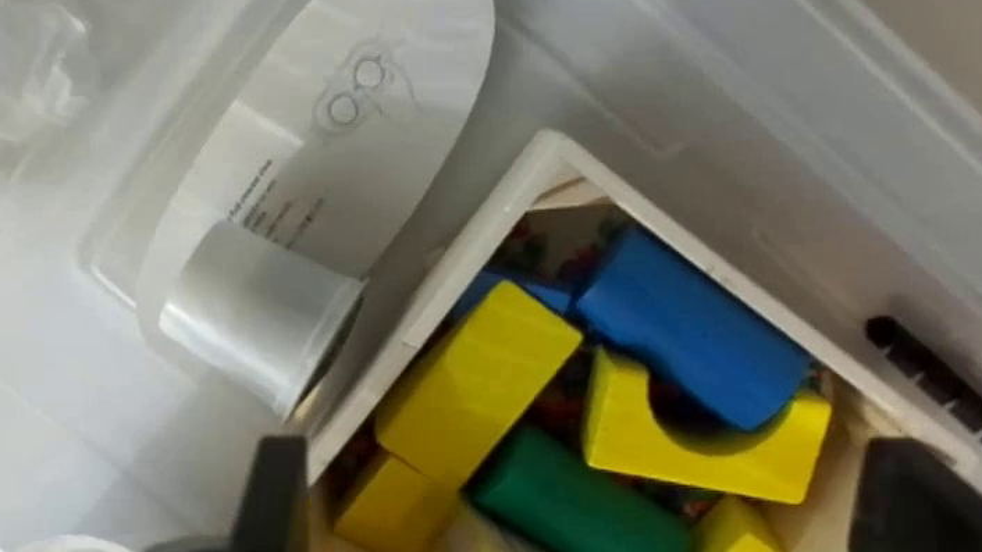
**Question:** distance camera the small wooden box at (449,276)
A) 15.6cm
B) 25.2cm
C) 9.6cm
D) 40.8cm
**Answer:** B

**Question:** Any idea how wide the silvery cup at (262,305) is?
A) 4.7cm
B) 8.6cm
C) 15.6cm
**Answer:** A

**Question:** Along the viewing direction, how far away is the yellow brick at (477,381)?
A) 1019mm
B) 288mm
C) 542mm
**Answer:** B

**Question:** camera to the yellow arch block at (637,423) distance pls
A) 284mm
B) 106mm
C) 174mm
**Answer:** A

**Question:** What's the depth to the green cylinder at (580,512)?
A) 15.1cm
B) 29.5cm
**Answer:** B

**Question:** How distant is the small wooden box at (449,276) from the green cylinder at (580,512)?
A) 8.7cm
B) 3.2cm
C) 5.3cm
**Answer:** A

